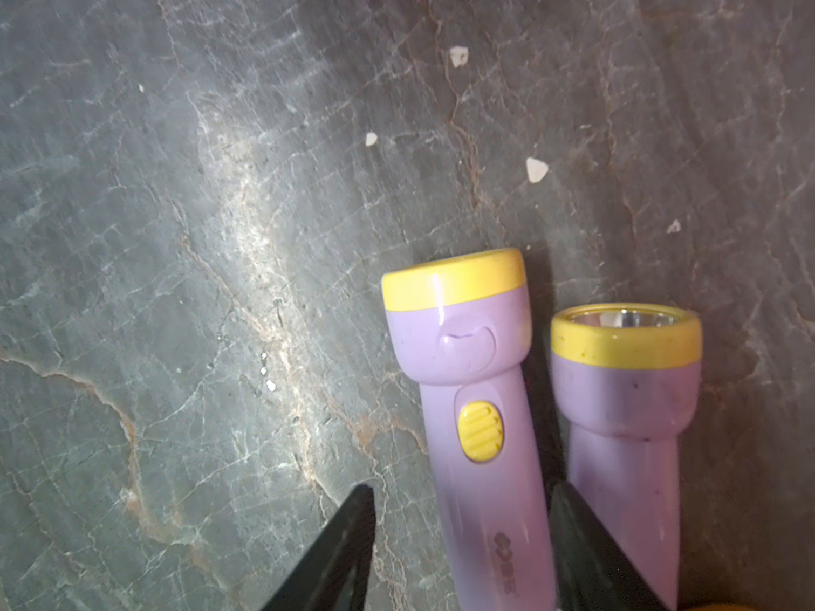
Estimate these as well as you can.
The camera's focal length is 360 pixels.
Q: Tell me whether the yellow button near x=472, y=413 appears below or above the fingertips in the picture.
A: Above.
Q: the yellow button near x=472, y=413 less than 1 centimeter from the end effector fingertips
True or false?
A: False.
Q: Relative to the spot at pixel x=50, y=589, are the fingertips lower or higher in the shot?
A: Higher.
